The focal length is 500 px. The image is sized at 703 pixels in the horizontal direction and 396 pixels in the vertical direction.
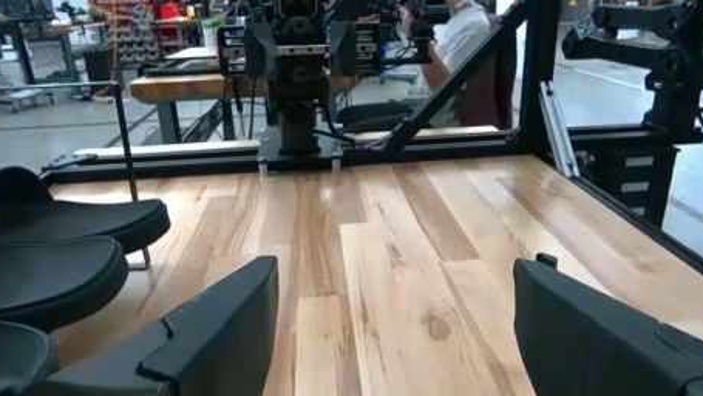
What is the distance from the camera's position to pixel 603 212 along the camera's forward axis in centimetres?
57.2

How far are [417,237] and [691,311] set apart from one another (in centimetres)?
25.3

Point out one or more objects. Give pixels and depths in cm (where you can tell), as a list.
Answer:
- seated person [456,6]
- slides [16,248]: 38.0 cm

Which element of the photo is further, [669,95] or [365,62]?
[669,95]

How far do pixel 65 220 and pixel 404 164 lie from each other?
1.552 ft

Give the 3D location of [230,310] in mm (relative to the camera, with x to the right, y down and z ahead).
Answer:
(-19, 18, 79)

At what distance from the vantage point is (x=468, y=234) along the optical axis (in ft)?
1.76

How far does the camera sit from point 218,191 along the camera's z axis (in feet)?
2.27

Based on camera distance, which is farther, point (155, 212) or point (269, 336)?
point (155, 212)

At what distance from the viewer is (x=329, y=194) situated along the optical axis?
667mm

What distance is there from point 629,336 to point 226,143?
0.85m

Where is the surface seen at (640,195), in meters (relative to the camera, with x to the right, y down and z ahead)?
(0.474, -0.004, 0.809)

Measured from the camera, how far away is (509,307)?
0.41 metres

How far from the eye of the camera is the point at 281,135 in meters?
0.77

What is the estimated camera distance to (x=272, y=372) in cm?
36.2

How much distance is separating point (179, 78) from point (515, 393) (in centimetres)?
173.2

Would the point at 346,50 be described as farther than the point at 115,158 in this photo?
No

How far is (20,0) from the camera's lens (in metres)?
4.88
